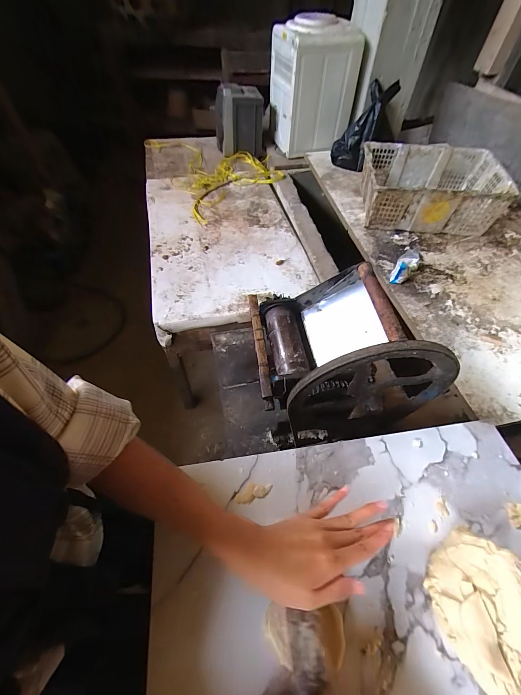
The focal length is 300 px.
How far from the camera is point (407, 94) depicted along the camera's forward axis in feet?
4.514

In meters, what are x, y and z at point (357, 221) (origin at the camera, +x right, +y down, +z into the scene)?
(0.370, -0.478, 1.131)

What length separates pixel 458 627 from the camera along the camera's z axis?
0.922 feet

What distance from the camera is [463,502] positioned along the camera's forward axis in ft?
1.258

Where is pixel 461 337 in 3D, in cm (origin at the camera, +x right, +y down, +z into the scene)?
(55.4, -2.9, 82.1)

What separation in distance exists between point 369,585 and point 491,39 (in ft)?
6.645

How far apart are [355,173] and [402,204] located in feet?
1.415

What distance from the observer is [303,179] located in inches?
56.15

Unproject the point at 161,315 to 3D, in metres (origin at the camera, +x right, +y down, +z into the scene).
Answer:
(-0.295, -0.096, 0.889)

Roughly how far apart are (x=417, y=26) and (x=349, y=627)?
6.164ft

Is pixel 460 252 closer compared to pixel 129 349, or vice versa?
pixel 460 252

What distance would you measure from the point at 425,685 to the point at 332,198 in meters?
1.334

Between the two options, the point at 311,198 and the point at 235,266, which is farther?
the point at 311,198

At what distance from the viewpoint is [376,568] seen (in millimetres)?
340

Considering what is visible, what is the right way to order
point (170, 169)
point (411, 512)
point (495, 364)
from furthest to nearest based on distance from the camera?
point (170, 169), point (495, 364), point (411, 512)

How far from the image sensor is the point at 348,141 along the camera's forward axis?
1.287 meters

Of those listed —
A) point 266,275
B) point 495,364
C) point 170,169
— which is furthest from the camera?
point 170,169

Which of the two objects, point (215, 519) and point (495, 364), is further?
point (495, 364)

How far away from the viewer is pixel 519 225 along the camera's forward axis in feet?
3.704

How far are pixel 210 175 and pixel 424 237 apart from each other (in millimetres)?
968

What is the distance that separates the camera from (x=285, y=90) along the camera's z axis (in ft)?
4.167

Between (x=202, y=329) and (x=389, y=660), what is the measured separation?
789 millimetres

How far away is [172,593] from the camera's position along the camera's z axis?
32.5cm
